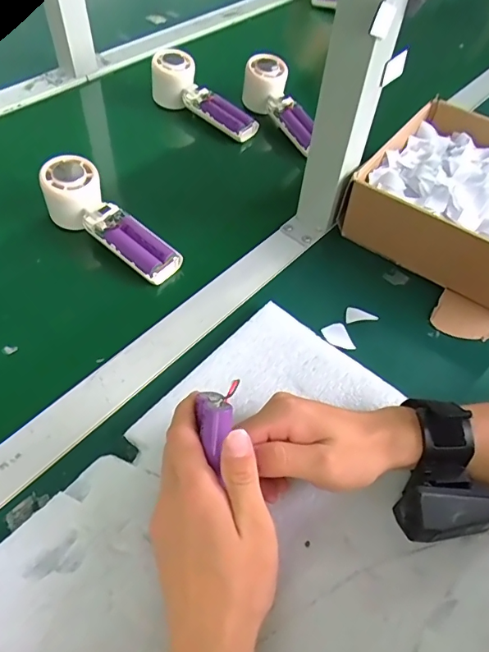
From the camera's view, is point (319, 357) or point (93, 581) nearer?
point (93, 581)

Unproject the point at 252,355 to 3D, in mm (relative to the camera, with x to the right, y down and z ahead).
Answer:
(7, 25, 399)

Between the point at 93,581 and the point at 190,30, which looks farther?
the point at 190,30

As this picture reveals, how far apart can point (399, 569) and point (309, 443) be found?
11.2 centimetres

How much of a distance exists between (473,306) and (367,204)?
14.4 cm

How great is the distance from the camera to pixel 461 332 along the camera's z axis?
440mm

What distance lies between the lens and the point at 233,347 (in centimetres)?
40.2

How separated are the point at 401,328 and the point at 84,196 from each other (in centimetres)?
33.6

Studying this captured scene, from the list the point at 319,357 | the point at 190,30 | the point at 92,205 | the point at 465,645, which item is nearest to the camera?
the point at 465,645

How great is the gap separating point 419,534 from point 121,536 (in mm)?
196

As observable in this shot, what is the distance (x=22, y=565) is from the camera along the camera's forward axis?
0.297 meters

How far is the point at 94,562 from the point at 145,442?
3.39 inches

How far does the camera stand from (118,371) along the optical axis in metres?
0.396

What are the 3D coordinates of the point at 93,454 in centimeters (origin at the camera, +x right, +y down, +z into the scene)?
(-11.3, 9.7, 35.0)

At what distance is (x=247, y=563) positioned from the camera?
0.245m

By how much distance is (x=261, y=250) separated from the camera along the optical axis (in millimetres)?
492

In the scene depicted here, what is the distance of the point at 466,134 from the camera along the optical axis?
53.7 centimetres

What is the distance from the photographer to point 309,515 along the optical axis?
327 millimetres

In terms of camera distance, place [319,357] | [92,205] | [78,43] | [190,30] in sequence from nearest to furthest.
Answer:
[319,357] < [92,205] < [78,43] < [190,30]

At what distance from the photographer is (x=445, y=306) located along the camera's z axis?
0.453 meters

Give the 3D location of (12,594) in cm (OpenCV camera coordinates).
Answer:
(-14.3, 16.6, 28.7)

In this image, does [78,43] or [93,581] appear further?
[78,43]

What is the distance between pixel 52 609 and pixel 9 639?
0.084 feet
